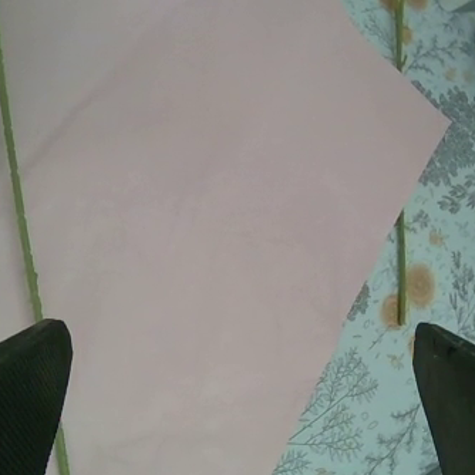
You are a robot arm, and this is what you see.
Moving forward 20 centimetres along where it's aimed, does the hand stay short of the paper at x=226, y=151? Return a boolean.
Answer:
True
On which side, left or right, of the fingers is the paper?
Answer:
Left.
